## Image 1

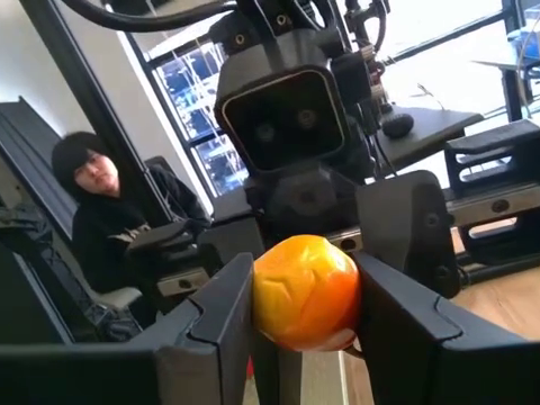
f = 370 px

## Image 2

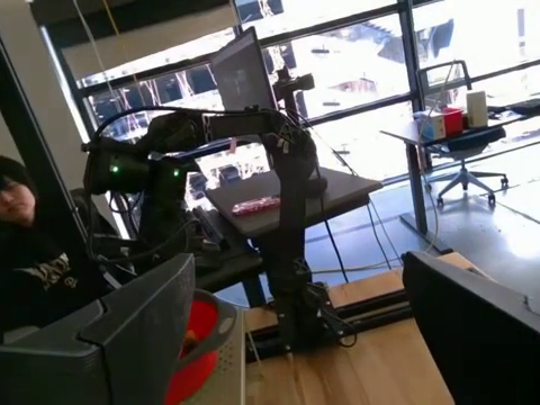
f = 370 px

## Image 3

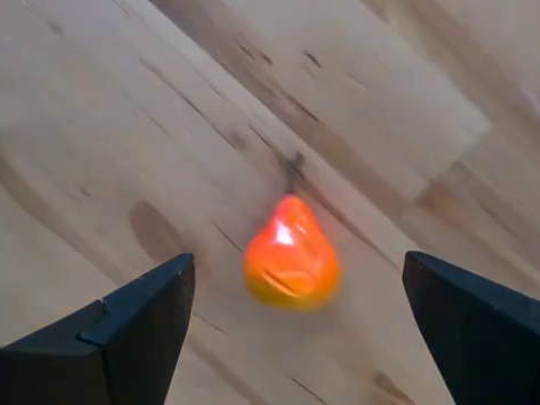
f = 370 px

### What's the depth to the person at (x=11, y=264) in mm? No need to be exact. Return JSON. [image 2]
{"estimate_mm": 1227}

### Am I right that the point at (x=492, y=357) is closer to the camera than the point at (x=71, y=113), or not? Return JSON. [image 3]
{"estimate": true}

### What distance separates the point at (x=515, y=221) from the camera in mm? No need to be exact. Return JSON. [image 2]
{"estimate_mm": 2629}

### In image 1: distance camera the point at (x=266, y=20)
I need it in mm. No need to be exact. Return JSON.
{"estimate_mm": 160}

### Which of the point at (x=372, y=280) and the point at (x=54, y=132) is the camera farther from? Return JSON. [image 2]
{"estimate": "point at (x=54, y=132)"}

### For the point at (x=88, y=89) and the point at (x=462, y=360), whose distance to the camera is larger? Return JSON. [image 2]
{"estimate": "point at (x=88, y=89)"}

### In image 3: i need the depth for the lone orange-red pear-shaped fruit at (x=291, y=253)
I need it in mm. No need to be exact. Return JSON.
{"estimate_mm": 109}

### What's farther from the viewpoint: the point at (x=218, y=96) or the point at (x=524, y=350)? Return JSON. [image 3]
{"estimate": "point at (x=218, y=96)"}

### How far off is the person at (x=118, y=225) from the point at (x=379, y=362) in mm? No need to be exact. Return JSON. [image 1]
{"estimate_mm": 1365}

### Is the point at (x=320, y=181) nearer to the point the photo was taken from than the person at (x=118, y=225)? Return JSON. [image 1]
{"estimate": true}

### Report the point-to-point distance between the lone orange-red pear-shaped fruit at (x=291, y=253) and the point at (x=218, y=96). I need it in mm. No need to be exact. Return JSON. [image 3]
{"estimate_mm": 61}

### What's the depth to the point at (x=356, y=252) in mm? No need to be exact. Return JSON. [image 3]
{"estimate_mm": 129}

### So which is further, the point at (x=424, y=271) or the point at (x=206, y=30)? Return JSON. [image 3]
{"estimate": "point at (x=206, y=30)"}

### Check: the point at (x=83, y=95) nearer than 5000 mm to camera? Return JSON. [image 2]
{"estimate": true}

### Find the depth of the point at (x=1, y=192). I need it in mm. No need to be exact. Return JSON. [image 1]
{"estimate_mm": 2363}

